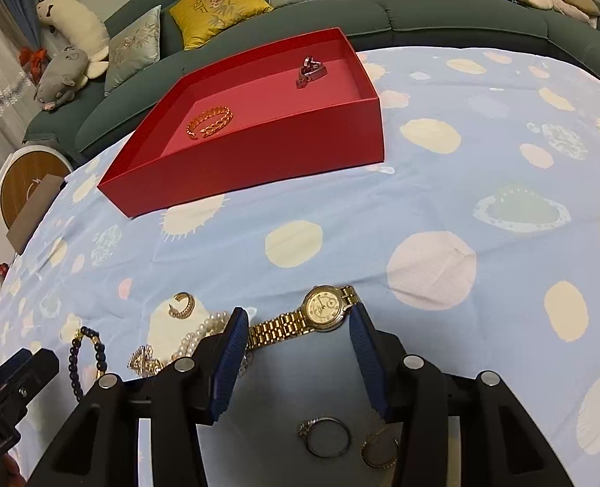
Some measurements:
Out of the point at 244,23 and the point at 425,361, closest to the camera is the point at 425,361.
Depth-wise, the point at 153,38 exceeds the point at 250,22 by 13 cm.
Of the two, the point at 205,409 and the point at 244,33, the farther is the point at 244,33.
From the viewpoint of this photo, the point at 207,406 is 6 cm away.
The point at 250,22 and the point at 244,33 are 13 cm apart.
